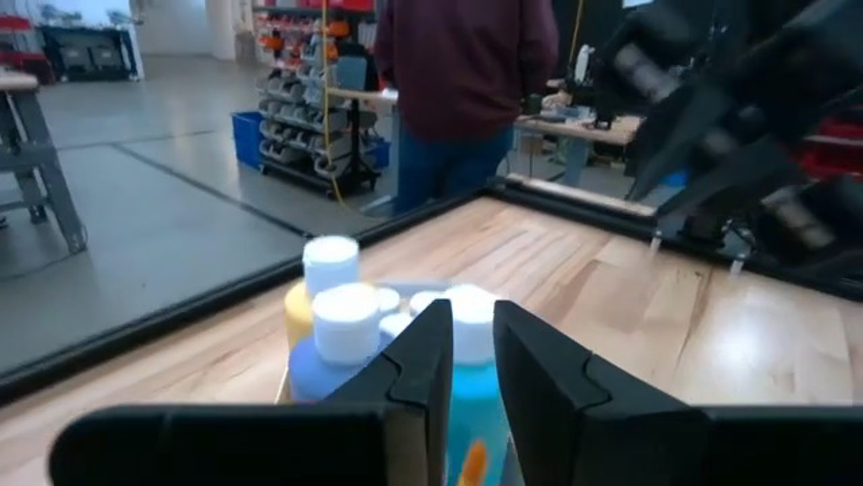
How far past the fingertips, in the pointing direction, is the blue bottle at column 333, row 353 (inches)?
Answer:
The blue bottle at column 333, row 353 is 2.0 inches ahead.
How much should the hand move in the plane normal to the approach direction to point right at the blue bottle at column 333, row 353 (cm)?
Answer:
It's 5.0 centimetres to the left and 4.2 centimetres down in the gripper's frame.
